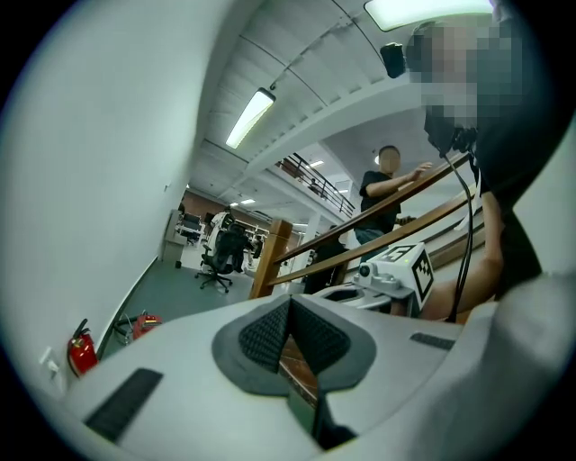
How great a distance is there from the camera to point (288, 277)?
1034mm

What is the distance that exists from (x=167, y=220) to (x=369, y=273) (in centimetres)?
309.7

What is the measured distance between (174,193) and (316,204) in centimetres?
367.7

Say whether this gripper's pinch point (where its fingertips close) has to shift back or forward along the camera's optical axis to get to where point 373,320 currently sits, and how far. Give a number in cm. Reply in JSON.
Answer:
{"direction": "back", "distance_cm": 5.1}

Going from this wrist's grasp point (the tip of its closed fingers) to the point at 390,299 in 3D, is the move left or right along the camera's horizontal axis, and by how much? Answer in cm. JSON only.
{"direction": "right", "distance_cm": 11.2}

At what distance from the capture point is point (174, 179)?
1643 millimetres

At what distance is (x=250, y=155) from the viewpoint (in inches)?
102.33

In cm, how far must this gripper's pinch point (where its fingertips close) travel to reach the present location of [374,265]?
13.8

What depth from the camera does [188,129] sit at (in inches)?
46.79

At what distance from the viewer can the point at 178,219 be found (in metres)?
2.342

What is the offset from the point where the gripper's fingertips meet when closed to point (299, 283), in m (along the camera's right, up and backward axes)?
(0.390, -1.663, -4.122)

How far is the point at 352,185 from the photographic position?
6030mm

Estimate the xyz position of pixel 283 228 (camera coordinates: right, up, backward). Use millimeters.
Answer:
(-28, 18, -1264)

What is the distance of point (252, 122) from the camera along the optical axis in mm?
1268

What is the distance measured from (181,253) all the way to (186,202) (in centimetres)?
422.5

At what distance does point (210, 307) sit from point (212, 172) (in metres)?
4.078

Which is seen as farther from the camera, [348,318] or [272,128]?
[272,128]

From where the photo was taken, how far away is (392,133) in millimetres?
3089

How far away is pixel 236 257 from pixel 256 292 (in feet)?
3.923

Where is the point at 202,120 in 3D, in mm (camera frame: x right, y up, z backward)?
(-1244, 1634, -1503)

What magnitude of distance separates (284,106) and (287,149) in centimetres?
60.0

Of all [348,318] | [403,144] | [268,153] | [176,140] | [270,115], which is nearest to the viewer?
[348,318]

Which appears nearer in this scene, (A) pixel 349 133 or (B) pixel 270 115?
(B) pixel 270 115

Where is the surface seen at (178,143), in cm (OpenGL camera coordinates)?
(-123.2, 98.9, -115.4)

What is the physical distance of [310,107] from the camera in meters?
1.240

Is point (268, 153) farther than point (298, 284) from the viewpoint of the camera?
No

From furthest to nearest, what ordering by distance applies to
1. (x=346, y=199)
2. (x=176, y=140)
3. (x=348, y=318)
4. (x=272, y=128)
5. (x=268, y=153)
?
1. (x=346, y=199)
2. (x=268, y=153)
3. (x=272, y=128)
4. (x=176, y=140)
5. (x=348, y=318)
